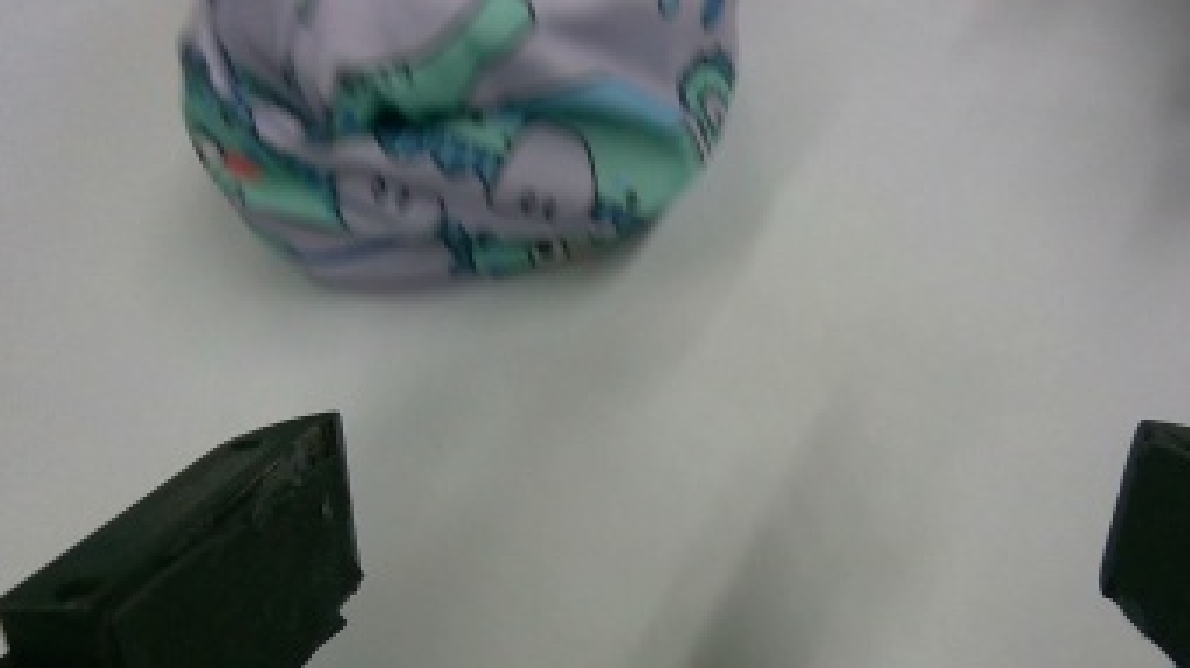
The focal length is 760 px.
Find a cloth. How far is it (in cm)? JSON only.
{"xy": [442, 138], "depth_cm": 14.7}
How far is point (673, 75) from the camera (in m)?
0.159
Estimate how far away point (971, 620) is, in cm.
16.9
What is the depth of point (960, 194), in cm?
21.4
